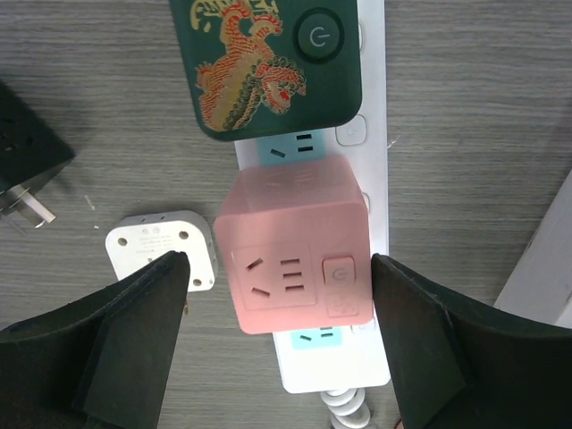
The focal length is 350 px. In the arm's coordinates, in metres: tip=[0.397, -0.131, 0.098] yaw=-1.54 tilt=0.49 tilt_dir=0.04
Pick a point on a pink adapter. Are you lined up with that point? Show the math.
Pink adapter: at (292, 231)
Where the gripper would land: (279, 259)
Error right in the image ≈ 0.005 m
Error up in the image ≈ 0.018 m
Image right, in the arm's axes = (cos(yaw), sin(yaw)) = (cos(-1.54), sin(-1.54)) = (0.031, -1.000)
Image up, in the arm's axes = (-sin(yaw), cos(yaw)) = (1.000, 0.031)
Move = error right × image right + error up × image up = 0.005 × (0.031, -1.000) + 0.018 × (1.000, 0.031) = (0.018, -0.004) m
New position = tip + move = (0.397, -0.131) + (0.018, -0.004) = (0.415, -0.135) m
Length of the move = √(0.018² + (-0.004)²) = 0.018 m
Lined up (within 0.02 m)? 0.018 < 0.02, so yes
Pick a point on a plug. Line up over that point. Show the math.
Plug: at (34, 154)
Where the gripper would land: (279, 259)
Error right in the image ≈ -0.132 m
Error up in the image ≈ 0.034 m
Image right, in the arm's axes = (cos(yaw), sin(yaw)) = (cos(-1.54), sin(-1.54)) = (0.031, -1.000)
Image up, in the arm's axes = (-sin(yaw), cos(yaw)) = (1.000, 0.031)
Move = error right × image right + error up × image up = -0.132 × (0.031, -1.000) + 0.034 × (1.000, 0.031) = (0.030, 0.133) m
New position = tip + move = (0.397, -0.131) + (0.030, 0.133) = (0.427, 0.002) m
Length of the move = √(0.030² + 0.133²) = 0.136 m
Lined up to begin with (within 0.02 m)? 0.136 ≥ 0.02, so no
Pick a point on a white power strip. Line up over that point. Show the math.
White power strip: at (346, 357)
Where the gripper would land: (279, 259)
Error right in the image ≈ 0.045 m
Error up in the image ≈ -0.106 m
Image right, in the arm's axes = (cos(yaw), sin(yaw)) = (cos(-1.54), sin(-1.54)) = (0.031, -1.000)
Image up, in the arm's axes = (-sin(yaw), cos(yaw)) = (1.000, 0.031)
Move = error right × image right + error up × image up = 0.045 × (0.031, -1.000) + (-0.106) × (1.000, 0.031) = (-0.105, -0.048) m
New position = tip + move = (0.397, -0.131) + (-0.105, -0.048) = (0.292, -0.179) m
Length of the move = √((-0.105)² + (-0.048)²) = 0.115 m
Lined up to begin with (within 0.02 m)? 0.115 ≥ 0.02, so no
